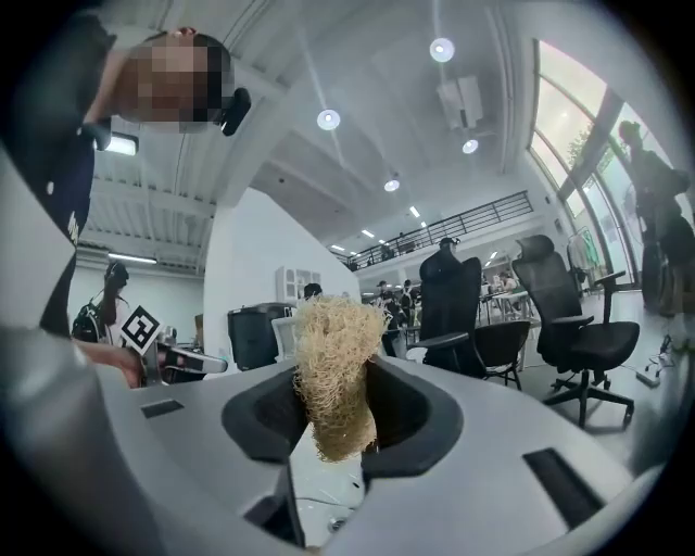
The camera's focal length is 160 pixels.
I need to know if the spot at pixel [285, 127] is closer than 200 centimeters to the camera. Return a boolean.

True

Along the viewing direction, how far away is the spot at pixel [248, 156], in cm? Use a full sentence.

The spot at pixel [248, 156] appears at a camera distance of 122.5 centimeters.

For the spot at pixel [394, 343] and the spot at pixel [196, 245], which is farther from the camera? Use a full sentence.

Of the spot at pixel [394, 343] and the spot at pixel [196, 245], the camera is farther from the spot at pixel [196, 245].

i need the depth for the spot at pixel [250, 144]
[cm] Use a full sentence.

The camera's distance to the spot at pixel [250, 144] comes out to 112.4 centimeters.

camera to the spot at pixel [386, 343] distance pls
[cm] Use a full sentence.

From where the picture was taken, the spot at pixel [386, 343] is about 103.3 centimeters away.

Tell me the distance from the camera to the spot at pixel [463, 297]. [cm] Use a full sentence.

The spot at pixel [463, 297] lies at roughly 73.8 centimeters from the camera.

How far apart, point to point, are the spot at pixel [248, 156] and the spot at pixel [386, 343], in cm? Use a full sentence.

As the crow flies, the spot at pixel [248, 156] to the spot at pixel [386, 343] is 196.9 centimeters.

